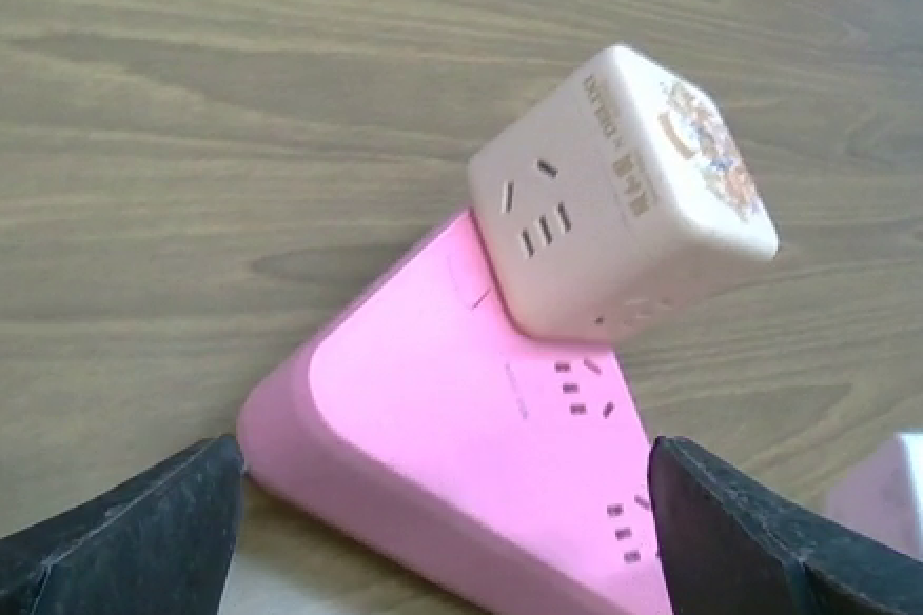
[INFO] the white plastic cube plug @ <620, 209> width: 74 mm.
